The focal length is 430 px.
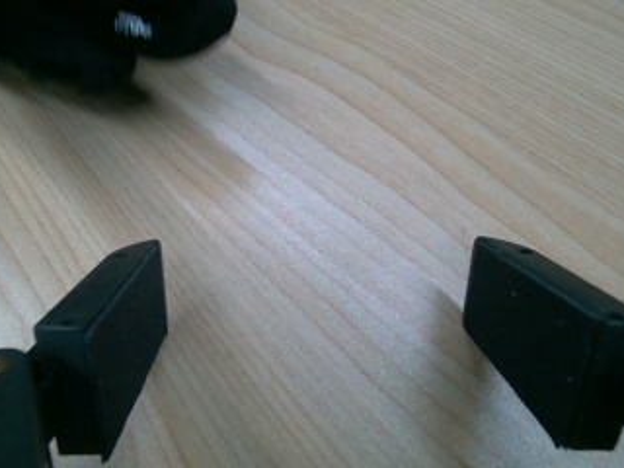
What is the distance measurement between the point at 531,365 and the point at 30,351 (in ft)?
0.261

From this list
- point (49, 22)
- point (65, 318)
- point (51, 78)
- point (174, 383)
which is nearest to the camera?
point (65, 318)

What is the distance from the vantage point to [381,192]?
0.409 ft

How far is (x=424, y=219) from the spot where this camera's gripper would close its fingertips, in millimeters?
34

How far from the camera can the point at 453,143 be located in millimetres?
136

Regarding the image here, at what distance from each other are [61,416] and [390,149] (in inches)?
4.31

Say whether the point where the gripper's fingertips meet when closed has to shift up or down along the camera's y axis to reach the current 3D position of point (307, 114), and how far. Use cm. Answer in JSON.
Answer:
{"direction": "up", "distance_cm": 4.6}

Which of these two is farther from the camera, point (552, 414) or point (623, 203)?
point (623, 203)

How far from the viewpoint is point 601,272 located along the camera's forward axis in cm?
11.6

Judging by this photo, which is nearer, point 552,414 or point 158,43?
point 552,414

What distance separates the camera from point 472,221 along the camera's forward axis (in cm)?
12.2

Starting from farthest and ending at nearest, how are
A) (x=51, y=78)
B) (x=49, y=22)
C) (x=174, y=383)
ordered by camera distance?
1. (x=51, y=78)
2. (x=49, y=22)
3. (x=174, y=383)

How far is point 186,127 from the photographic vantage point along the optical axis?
13.3 centimetres

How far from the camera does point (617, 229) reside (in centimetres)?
12.4

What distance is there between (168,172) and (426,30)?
0.112 m

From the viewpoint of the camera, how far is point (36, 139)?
0.126m

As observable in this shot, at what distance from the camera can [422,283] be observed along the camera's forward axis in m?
0.111

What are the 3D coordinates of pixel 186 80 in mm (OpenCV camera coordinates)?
(-44, -53, 143)

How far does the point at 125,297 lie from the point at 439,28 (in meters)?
0.154

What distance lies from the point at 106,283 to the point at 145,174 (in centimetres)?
6.1

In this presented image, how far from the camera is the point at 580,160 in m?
0.135

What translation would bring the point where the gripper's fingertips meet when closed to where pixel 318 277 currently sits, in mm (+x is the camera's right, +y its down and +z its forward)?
(2, 5, -3)

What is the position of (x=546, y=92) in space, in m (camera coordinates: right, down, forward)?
(0.079, -0.048, 0.150)

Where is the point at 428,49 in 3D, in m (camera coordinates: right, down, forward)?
(0.042, -0.067, 0.158)

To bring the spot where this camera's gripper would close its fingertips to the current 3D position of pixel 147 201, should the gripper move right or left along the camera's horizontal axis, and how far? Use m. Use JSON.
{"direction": "left", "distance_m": 0.047}

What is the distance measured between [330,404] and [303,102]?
3.71 inches
